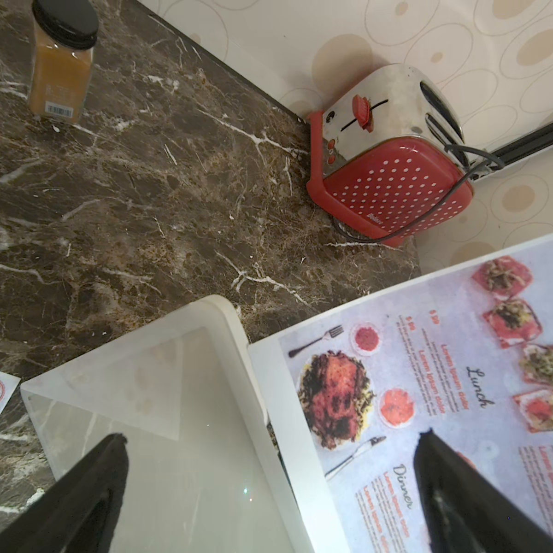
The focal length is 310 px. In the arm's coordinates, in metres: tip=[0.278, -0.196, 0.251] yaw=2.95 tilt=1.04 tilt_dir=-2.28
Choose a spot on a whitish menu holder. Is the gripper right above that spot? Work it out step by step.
Whitish menu holder: pixel (163, 386)
Where the gripper would land: (91, 423)
Offset right in the picture ≈ -0.006 m (measured in the arm's xy plane; from this camera angle, the point appears right of the landing spot)
Offset up in the picture ≈ 0.021 m
Picture right, in the arm's axes = (cos(yaw), sin(yaw)) = (cos(2.95), sin(2.95)) = (-0.982, 0.190)
Picture up, in the arm's axes = (-sin(yaw), cos(yaw)) = (-0.190, -0.982)
Move = offset right × picture right + offset up × picture up = -0.006 × (-0.982, 0.190) + 0.021 × (-0.190, -0.982) = (0.002, -0.022) m
Goal = tip + move = (0.278, -0.196) + (0.002, -0.022) = (0.280, -0.218) m
Distance to move = √(0.002² + (-0.022)²) = 0.022 m
Lined up (within 0.02 m)? 0.022 ≥ 0.02, so no
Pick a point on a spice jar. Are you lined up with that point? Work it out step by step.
Spice jar: pixel (65, 20)
Where the gripper would land: (91, 423)
Offset right in the picture ≈ -0.090 m
Offset up in the picture ≈ 0.265 m
Picture right, in the arm's axes = (cos(yaw), sin(yaw)) = (cos(2.95), sin(2.95)) = (-0.982, 0.190)
Picture up, in the arm's axes = (-sin(yaw), cos(yaw)) = (-0.190, -0.982)
Move = offset right × picture right + offset up × picture up = -0.090 × (-0.982, 0.190) + 0.265 × (-0.190, -0.982) = (0.038, -0.277) m
Goal = tip + move = (0.278, -0.196) + (0.038, -0.277) = (0.316, -0.473) m
Distance to move = √(0.038² + (-0.277)²) = 0.280 m
Lined up (within 0.02 m)? 0.280 ≥ 0.02, so no
